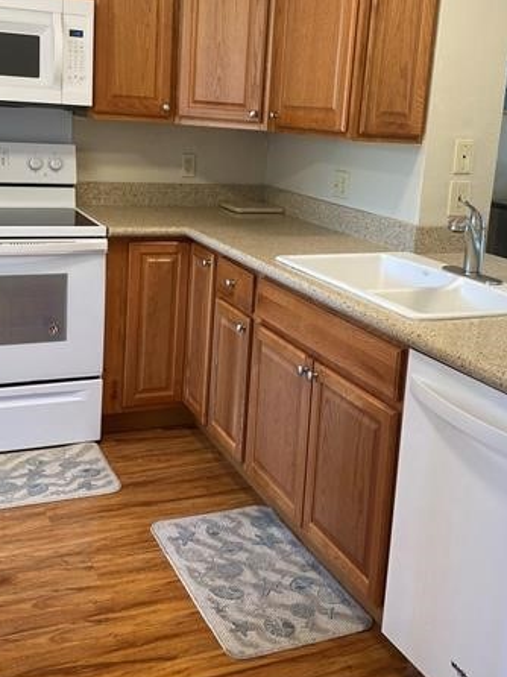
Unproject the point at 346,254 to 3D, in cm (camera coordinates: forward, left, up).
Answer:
(268, -31, 28)

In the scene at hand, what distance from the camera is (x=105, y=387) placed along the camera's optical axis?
3234 mm

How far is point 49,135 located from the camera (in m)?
3.34

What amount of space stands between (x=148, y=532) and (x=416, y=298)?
44.2 inches

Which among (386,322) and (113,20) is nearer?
(386,322)

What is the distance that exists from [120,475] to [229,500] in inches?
16.7

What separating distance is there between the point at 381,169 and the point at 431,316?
109 cm

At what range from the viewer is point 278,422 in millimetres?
2538

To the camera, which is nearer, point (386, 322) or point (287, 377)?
point (386, 322)

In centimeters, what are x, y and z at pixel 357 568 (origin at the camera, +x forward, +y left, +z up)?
(215, -27, -59)

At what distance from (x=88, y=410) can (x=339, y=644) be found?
56.2 inches

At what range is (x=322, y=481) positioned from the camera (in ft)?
7.53

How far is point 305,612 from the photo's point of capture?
89.8 inches

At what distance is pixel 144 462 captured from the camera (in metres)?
3.15

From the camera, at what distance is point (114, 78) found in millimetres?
3141

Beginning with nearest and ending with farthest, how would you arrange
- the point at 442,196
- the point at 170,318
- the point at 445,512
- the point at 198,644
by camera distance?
the point at 445,512 < the point at 198,644 < the point at 442,196 < the point at 170,318

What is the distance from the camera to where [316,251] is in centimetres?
272

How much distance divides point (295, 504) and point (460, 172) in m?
1.23

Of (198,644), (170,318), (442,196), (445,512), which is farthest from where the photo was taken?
(170,318)

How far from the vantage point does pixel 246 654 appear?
6.88ft

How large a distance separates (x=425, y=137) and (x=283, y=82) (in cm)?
61

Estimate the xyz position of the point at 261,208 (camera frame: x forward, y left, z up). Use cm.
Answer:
(349, -4, 56)
